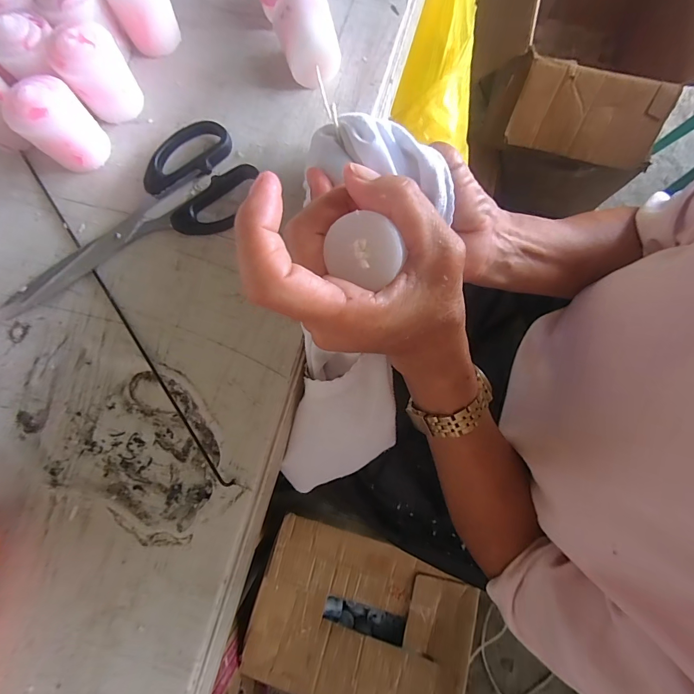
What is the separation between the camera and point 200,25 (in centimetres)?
25.9

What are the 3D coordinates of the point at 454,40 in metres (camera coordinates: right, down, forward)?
(0.111, -0.318, 0.370)

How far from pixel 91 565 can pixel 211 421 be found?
0.095 m

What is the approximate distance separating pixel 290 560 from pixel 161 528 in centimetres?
63.9

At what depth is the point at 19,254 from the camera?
229 mm

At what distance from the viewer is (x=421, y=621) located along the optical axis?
74.5 centimetres

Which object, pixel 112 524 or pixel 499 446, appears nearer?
pixel 112 524

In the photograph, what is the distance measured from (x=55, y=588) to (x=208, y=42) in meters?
0.359

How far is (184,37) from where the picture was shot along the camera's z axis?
0.257 metres

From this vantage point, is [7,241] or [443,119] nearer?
[7,241]

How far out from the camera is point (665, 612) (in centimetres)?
14.9

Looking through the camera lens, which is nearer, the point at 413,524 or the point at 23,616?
the point at 23,616

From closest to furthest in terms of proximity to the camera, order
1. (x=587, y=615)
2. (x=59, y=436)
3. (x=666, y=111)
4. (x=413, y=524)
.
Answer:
(x=587, y=615) < (x=59, y=436) < (x=413, y=524) < (x=666, y=111)

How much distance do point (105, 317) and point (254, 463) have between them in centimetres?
12.7

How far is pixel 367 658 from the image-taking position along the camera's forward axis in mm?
735

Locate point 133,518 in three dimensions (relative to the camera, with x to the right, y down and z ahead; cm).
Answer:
(-11.9, 9.4, 20.2)

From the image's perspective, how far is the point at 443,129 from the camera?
38.2cm

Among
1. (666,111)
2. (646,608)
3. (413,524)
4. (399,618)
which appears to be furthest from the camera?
(399,618)

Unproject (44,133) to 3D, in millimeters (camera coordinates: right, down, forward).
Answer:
(-174, -123, 204)

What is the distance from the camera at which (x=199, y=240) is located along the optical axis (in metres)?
0.228

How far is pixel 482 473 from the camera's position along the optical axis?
0.760 ft

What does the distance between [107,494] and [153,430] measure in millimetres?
41

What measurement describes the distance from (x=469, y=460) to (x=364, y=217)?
0.550ft
